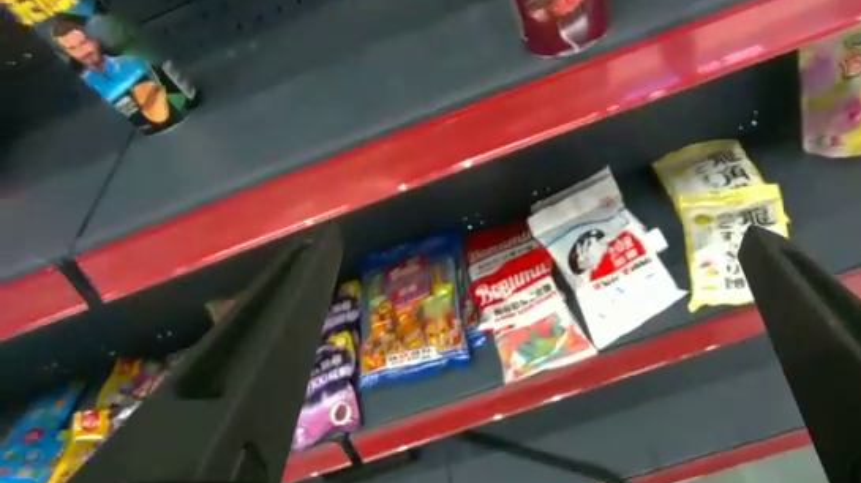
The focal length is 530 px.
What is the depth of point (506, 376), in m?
0.703
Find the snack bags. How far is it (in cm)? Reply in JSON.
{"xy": [522, 288], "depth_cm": 73.2}
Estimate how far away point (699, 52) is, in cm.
35.7
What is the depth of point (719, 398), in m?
0.997
